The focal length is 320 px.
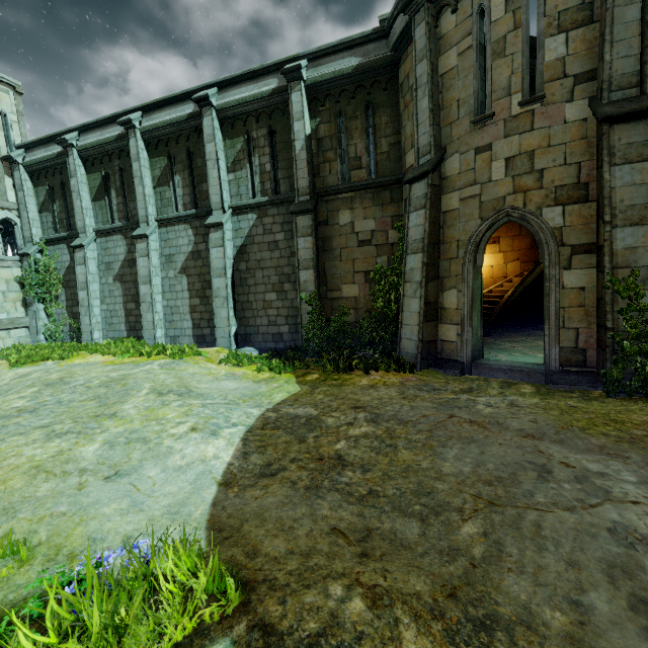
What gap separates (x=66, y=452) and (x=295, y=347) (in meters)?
7.88

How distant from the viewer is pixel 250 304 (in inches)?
500

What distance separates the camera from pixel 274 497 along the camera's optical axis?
11.9 ft

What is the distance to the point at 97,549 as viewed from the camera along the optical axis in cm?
309

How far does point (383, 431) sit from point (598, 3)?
9382 mm

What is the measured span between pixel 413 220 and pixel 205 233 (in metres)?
8.50

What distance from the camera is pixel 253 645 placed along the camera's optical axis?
1988mm

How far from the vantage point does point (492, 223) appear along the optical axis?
7.81 m

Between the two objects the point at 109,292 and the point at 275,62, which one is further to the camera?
the point at 109,292

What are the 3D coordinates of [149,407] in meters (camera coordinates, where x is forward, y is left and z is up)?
(6.04, 3.26, -1.56)

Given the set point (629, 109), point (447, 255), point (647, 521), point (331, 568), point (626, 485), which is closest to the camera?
point (331, 568)

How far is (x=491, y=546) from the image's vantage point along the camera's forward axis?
294cm

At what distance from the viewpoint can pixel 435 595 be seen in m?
2.40

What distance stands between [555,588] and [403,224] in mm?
9786

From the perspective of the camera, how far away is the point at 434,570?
2.62 metres

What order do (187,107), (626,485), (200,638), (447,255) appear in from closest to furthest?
(200,638) → (626,485) → (447,255) → (187,107)

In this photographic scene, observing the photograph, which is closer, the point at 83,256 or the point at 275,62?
the point at 275,62

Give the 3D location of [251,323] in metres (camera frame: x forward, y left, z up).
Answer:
(12.72, 2.84, 0.02)

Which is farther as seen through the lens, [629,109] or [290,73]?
[290,73]

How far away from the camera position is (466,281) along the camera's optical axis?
8.33m

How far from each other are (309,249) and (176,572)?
10004mm

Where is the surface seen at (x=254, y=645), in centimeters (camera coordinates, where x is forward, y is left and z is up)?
(199, 43, -197)

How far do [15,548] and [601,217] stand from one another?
398 inches
